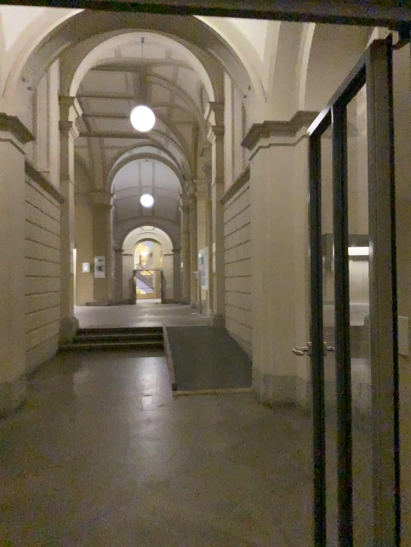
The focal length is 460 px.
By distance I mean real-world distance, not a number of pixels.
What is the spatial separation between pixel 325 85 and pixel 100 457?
13.3 ft

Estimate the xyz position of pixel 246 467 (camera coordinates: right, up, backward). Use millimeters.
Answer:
(299, -1444, -3289)

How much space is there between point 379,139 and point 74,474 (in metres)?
2.96

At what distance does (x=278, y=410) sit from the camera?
4715mm

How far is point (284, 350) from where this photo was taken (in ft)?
15.9

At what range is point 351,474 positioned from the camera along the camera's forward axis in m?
1.72

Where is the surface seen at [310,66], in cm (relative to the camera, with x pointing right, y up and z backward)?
(109, 208, -471)

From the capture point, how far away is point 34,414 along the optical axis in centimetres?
463

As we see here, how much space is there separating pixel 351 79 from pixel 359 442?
50.8 inches

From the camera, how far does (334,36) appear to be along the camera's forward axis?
15.2 ft

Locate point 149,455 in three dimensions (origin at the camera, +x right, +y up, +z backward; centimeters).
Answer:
(-42, -146, -355)

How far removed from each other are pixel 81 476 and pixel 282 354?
2450 millimetres

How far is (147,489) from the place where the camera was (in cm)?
297

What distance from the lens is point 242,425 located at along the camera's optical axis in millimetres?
4238

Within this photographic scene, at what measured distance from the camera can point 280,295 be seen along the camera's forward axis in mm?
4887

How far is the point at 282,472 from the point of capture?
3.20 meters
